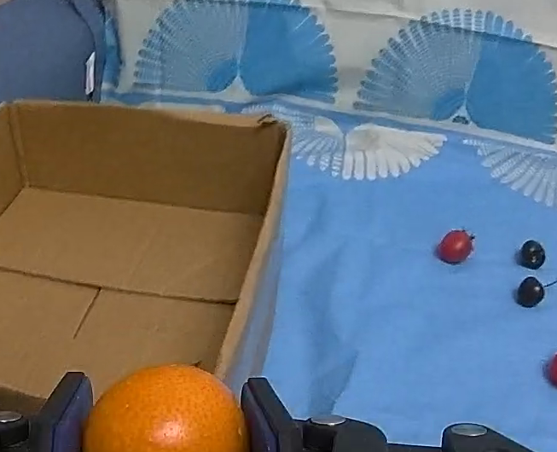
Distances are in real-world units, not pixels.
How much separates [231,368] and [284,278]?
0.839ft

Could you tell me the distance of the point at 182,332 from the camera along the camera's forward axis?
0.48m

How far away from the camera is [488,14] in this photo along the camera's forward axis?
73.2cm

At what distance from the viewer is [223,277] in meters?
0.53

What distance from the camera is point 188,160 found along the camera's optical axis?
0.58m

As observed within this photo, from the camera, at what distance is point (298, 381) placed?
47.1 cm

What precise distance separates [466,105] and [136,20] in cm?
43.9

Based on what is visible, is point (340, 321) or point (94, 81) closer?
point (340, 321)

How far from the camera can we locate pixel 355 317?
52.8 centimetres

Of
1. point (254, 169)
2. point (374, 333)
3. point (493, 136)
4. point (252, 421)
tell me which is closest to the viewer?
point (252, 421)

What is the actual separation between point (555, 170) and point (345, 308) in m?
0.38

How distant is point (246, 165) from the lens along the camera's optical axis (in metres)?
0.58

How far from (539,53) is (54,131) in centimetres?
58.2

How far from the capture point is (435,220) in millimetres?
653

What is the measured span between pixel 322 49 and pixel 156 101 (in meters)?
0.23

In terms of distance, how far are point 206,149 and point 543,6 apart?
47.2cm

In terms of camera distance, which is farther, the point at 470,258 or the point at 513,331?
the point at 470,258

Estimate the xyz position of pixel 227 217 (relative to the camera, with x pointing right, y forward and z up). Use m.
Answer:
(-0.048, 0.599, 0.008)

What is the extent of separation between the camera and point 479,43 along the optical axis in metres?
0.75

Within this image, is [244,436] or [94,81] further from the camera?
[94,81]

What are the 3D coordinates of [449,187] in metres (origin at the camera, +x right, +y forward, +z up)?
(0.192, 0.700, 0.043)

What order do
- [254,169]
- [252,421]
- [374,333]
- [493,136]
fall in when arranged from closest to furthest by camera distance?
1. [252,421]
2. [374,333]
3. [254,169]
4. [493,136]

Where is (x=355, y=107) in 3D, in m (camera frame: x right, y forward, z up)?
(0.100, 0.802, 0.150)
